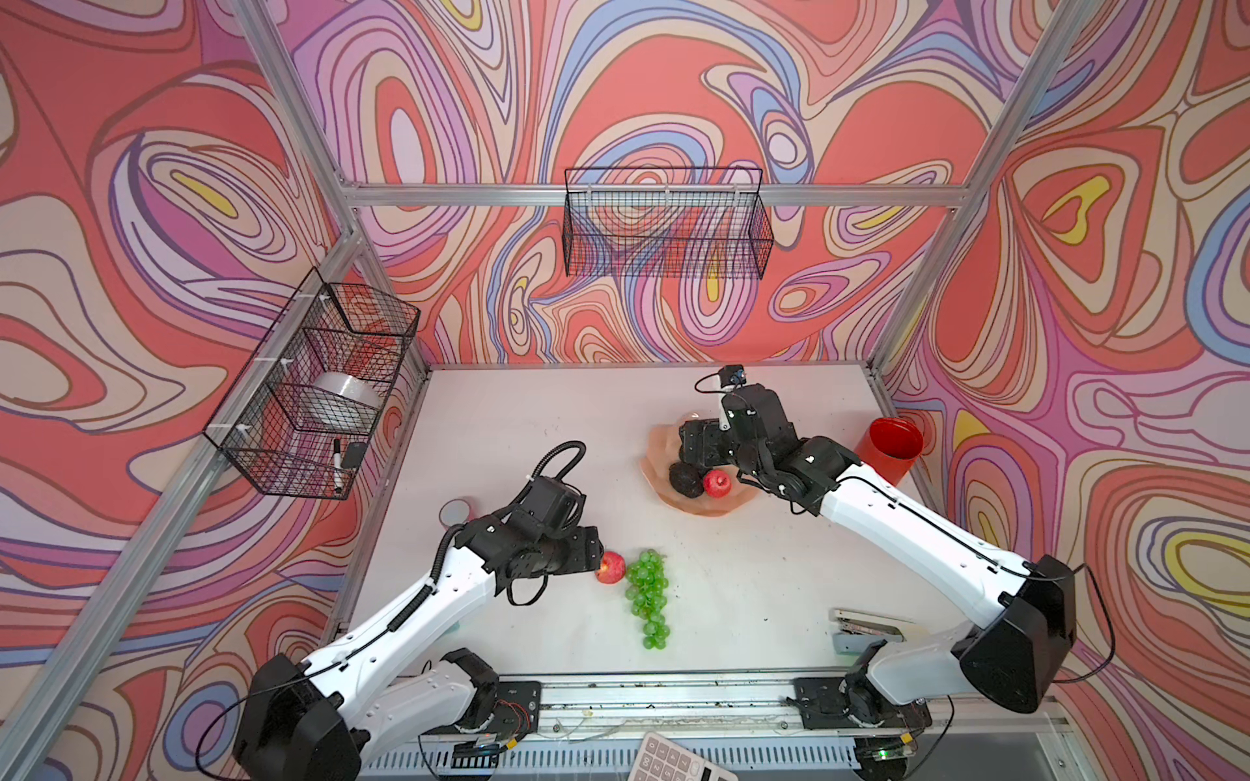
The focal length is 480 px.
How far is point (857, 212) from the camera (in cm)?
98.4
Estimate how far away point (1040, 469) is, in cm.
78.2
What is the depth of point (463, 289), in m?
1.103
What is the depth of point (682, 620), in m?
0.841
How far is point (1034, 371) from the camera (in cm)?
79.1
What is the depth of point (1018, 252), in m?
0.828
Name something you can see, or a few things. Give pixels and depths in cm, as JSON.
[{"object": "green grape bunch", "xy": [646, 576], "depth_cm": 82.2}, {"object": "silver tape roll", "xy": [337, 401], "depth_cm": 71.2}]
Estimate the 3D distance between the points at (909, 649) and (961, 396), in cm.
59.6
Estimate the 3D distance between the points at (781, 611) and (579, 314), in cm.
77.9
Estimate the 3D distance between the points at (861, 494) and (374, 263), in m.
1.016
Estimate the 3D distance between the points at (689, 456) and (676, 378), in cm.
51.9
